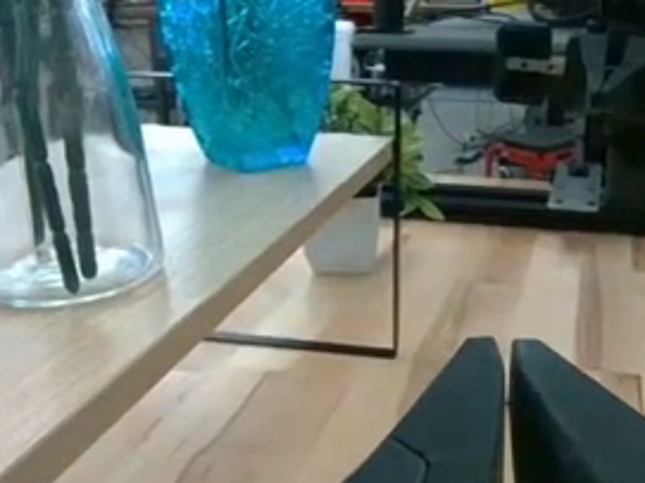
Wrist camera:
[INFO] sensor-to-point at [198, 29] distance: 15.0in
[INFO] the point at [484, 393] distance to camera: 3.3in
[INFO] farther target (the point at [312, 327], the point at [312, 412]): the point at [312, 327]
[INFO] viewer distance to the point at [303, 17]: 15.1in
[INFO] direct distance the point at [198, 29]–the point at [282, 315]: 8.1in
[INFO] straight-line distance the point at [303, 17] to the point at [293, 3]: 0.3in
